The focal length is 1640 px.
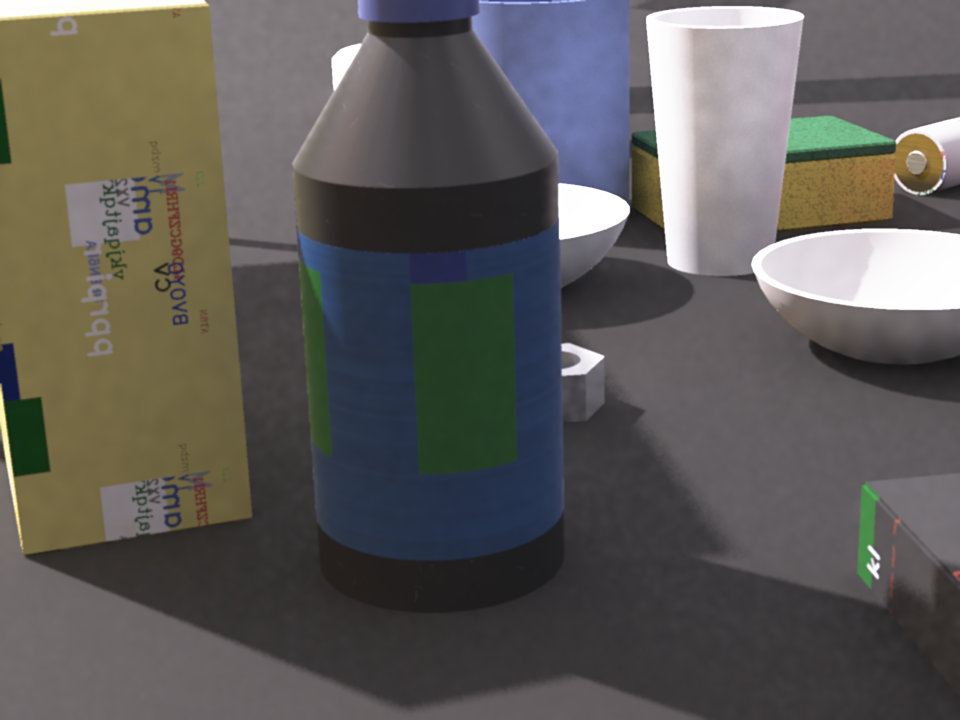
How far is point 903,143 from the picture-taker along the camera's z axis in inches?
32.54

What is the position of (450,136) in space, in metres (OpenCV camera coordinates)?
(-0.007, -0.053, 0.390)

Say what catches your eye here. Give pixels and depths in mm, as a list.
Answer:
- cup [722, 130]: 677 mm
- bottle [432, 321]: 397 mm

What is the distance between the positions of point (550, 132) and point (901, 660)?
407mm

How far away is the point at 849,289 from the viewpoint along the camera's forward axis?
2.112 ft

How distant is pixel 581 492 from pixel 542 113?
0.30 m

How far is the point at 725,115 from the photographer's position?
0.67 meters

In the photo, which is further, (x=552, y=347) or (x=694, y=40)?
(x=694, y=40)

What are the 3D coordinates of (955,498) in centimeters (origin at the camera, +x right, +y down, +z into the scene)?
(12.1, 3.5, 41.7)

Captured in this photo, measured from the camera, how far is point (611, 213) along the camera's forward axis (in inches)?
27.73

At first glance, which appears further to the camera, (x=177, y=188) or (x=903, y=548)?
(x=177, y=188)

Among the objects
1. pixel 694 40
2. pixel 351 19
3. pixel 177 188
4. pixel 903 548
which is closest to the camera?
pixel 903 548

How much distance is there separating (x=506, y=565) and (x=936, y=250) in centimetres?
29.4

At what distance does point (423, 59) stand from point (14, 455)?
16.2 centimetres

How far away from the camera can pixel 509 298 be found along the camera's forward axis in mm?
402

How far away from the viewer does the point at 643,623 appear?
16.33 inches

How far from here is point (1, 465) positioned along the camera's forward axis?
1.729 ft

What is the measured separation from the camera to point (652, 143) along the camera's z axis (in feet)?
2.56
